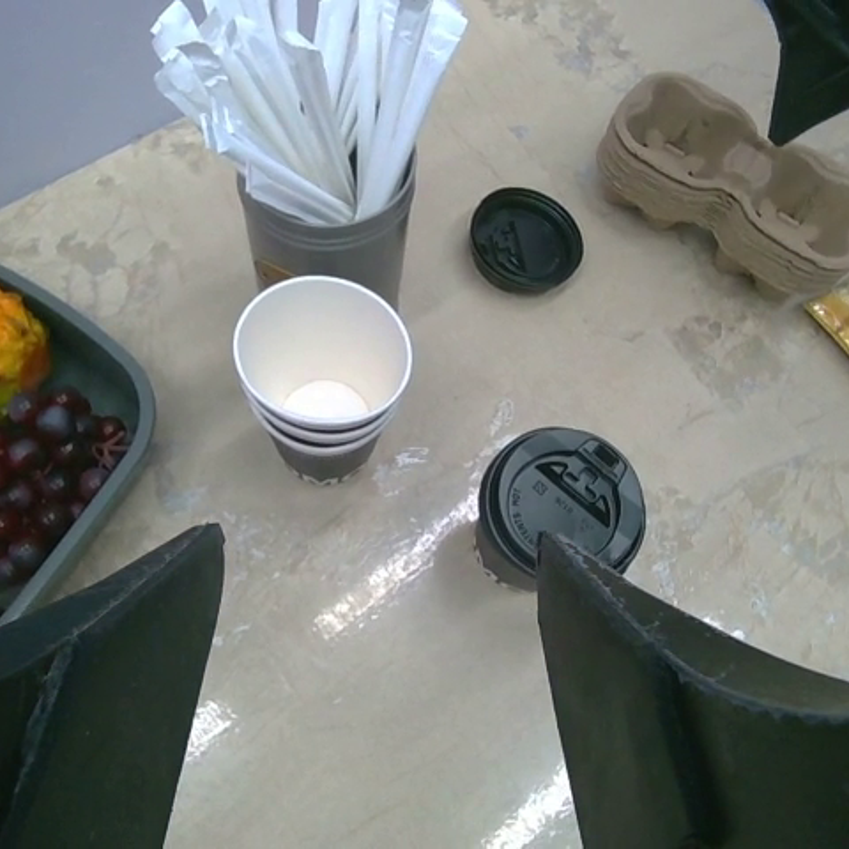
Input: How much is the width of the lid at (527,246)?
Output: That'd be about 0.093 metres.
